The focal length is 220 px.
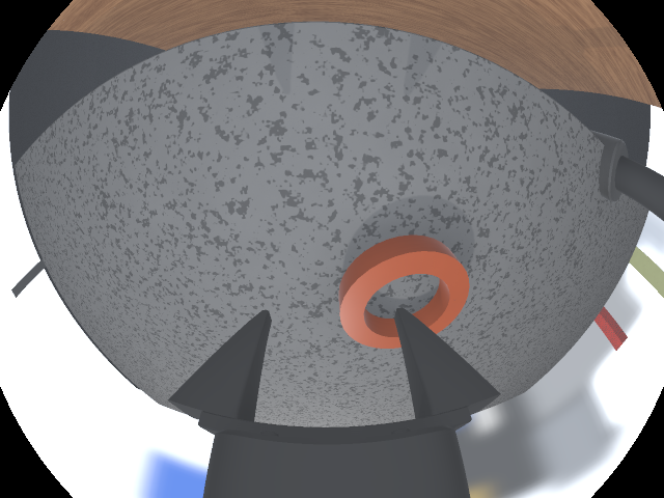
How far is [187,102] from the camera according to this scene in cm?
10.8

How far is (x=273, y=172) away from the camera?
0.14 meters

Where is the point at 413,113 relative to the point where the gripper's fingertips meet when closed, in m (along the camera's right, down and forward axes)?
(0.052, -0.119, 0.016)

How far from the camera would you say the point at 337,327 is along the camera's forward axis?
0.717 feet

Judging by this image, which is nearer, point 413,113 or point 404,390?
point 413,113

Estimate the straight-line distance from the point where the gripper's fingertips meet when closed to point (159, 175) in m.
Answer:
0.17

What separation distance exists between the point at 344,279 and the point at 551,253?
0.26m

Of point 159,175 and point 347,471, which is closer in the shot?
point 347,471

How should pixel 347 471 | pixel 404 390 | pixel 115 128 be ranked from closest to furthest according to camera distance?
pixel 347 471, pixel 115 128, pixel 404 390

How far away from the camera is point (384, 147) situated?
0.432 ft

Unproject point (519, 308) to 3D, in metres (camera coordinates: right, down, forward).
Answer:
(0.259, 0.082, 0.225)

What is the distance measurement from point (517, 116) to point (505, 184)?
59 mm

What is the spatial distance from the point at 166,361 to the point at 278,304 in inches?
11.71

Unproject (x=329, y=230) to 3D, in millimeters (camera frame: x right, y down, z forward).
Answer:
(-2, -13, 162)

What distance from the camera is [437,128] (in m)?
0.12

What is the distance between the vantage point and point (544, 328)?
269 mm

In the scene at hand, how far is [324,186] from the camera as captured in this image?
0.14m

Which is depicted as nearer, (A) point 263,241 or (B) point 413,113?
(B) point 413,113

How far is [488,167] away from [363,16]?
0.66 meters

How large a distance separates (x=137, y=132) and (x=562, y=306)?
2.048 ft

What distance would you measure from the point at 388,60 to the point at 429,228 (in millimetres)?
125

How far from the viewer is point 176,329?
0.23 meters

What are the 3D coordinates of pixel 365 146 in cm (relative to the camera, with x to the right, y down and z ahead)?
(2.2, -6.5, 13.2)

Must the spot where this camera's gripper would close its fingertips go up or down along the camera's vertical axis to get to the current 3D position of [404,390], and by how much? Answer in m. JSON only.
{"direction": "down", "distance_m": 0.214}

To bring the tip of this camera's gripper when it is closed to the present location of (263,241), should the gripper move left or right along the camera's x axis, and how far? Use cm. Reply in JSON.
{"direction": "left", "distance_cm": 5.3}

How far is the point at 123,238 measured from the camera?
159mm

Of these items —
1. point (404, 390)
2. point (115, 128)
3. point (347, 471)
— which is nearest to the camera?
point (347, 471)
